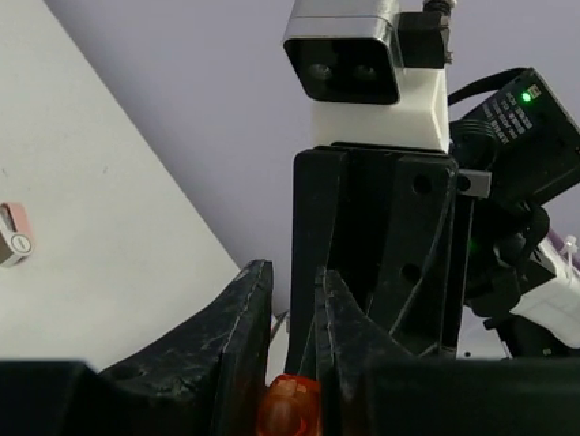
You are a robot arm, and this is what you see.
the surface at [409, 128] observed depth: 214 millimetres
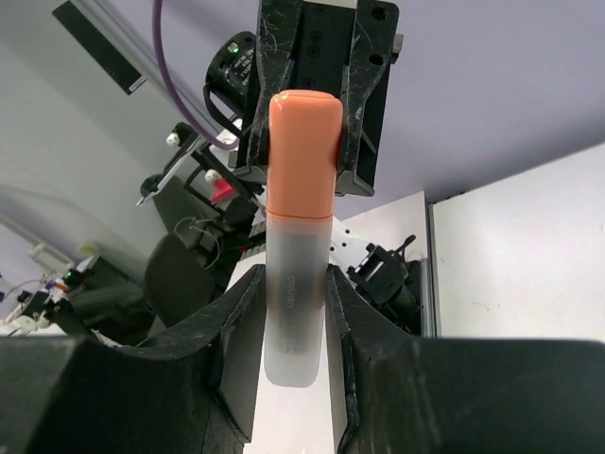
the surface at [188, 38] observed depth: 660 millimetres
